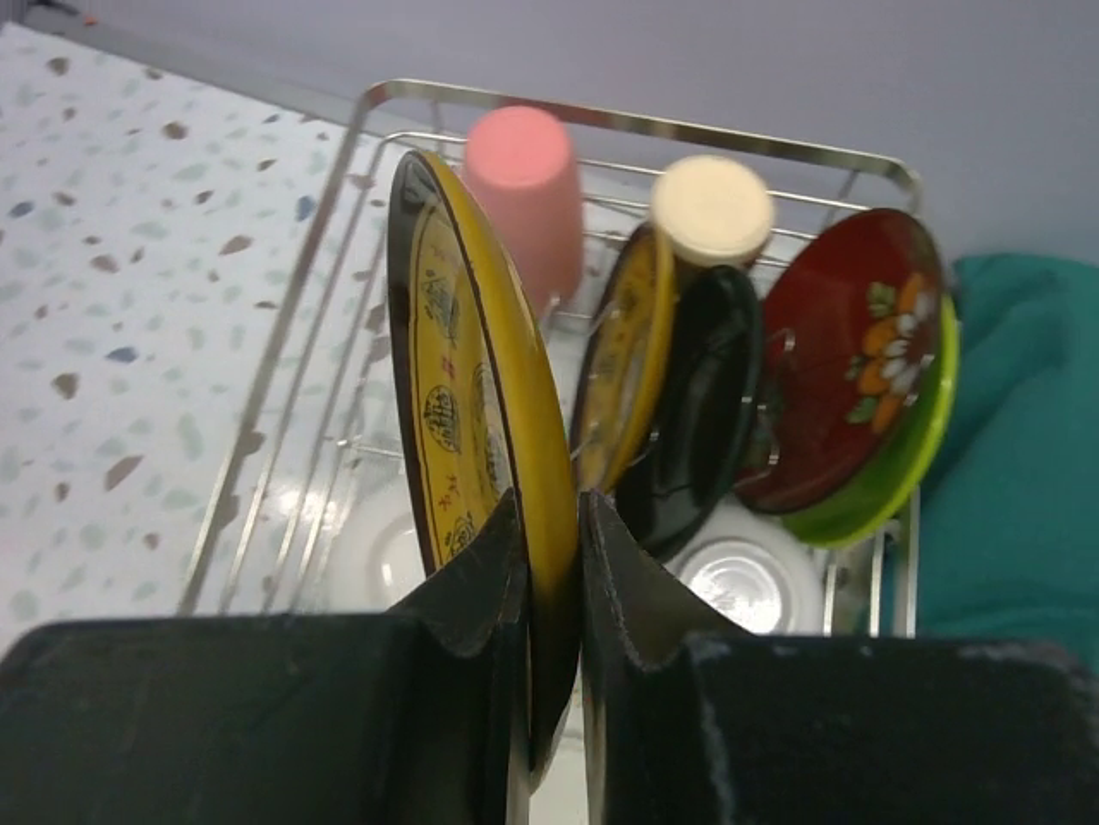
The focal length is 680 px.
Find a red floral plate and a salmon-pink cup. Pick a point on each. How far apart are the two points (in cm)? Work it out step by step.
Red floral plate: pixel (852, 310), depth ~ 33.4 cm
Salmon-pink cup: pixel (521, 172), depth ~ 32.4 cm
Gap in the image plane ~ 17.6 cm
Depth gap = 33.4 - 32.4 = 1.0 cm
Distance = sqrt(gap in the image plane**2 + depth gap**2) = sqrt(17.6**2 + 1.0**2) = 17.6 cm
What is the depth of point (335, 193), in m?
0.368
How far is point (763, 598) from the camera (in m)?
0.319
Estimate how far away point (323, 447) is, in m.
0.421
